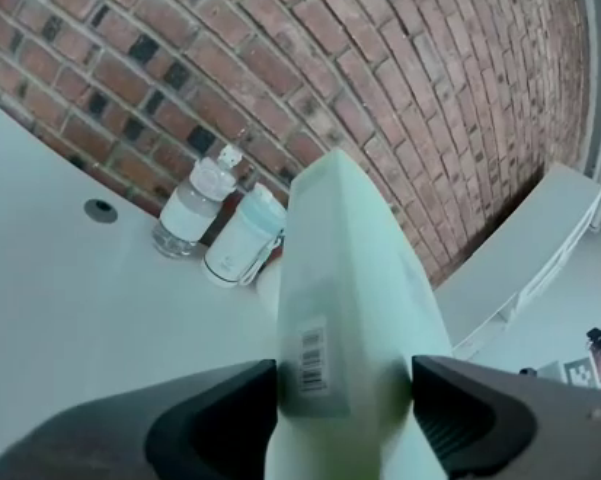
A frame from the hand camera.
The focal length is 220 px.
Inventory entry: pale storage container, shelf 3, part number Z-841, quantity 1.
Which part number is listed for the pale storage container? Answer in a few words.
Part number Z-841
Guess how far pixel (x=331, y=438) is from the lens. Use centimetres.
About 6.0 cm.
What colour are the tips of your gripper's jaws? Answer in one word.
Black
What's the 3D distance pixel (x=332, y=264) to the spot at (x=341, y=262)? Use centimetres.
About 0.4 cm.
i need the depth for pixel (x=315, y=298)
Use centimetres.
About 9.4 cm.
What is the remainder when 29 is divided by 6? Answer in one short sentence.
The remainder is 5.
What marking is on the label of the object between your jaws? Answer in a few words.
A black-and-white barcode
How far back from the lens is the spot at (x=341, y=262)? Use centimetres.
About 9.5 cm.
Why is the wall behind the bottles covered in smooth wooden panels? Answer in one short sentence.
The wall isn't covered in wooden panels; it has a brick surface.
